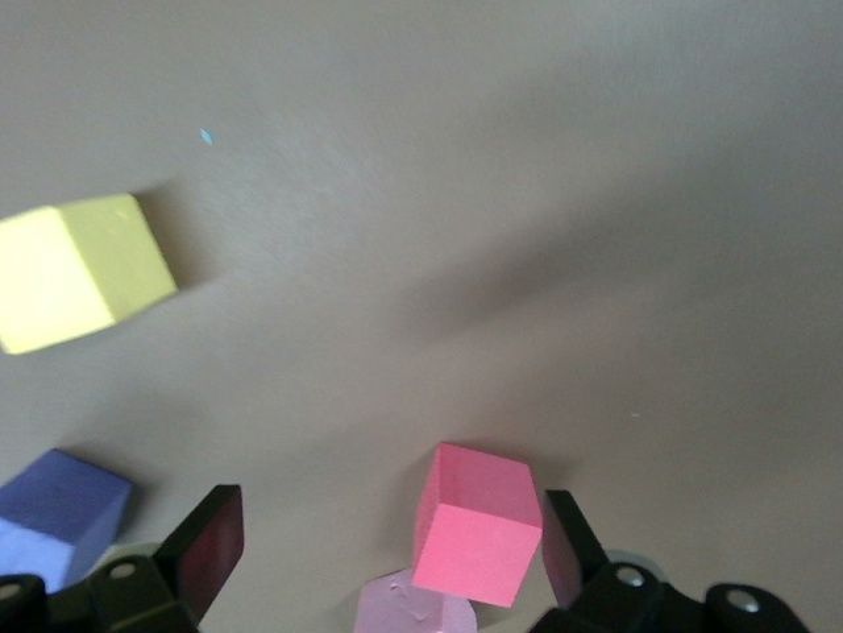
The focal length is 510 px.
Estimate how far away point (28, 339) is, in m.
0.246
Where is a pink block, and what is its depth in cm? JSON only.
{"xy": [414, 609], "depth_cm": 32.5}
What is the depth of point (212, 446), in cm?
33.4
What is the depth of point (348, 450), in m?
0.331
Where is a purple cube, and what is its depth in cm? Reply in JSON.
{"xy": [53, 507], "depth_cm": 30.5}
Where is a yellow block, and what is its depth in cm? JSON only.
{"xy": [79, 272], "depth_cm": 23.5}
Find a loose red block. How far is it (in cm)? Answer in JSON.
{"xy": [477, 522], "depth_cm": 27.4}
